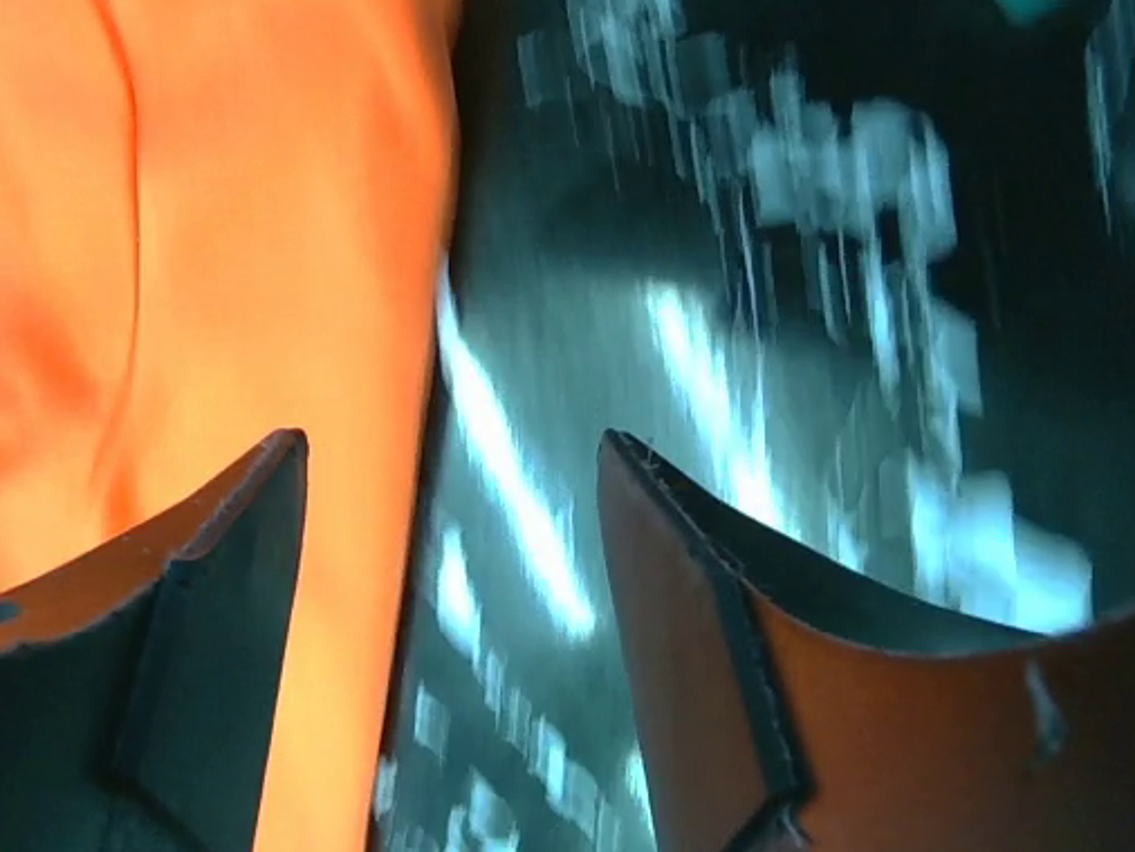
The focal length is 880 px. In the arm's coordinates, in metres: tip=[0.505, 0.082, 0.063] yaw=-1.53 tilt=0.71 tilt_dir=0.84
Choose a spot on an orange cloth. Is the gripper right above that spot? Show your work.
Orange cloth: pixel (144, 70)
Where the gripper would land: (567, 353)
Error right in the image ~ -0.104 m
Error up in the image ~ 0.054 m
Image right, in the arm's axes = (cos(yaw), sin(yaw)) = (cos(-1.53), sin(-1.53)) = (0.041, -0.999)
Image up, in the arm's axes = (-sin(yaw), cos(yaw)) = (0.999, 0.041)
Move = error right * image right + error up * image up = -0.104 * (0.041, -0.999) + 0.054 * (0.999, 0.041) = (0.050, 0.106) m
Goal = tip + move = (0.505, 0.082) + (0.050, 0.106) = (0.555, 0.188) m
Distance to move = sqrt(0.050**2 + 0.106**2) = 0.117 m
Lined up (within 0.02 m)? 0.117 >= 0.02, so no
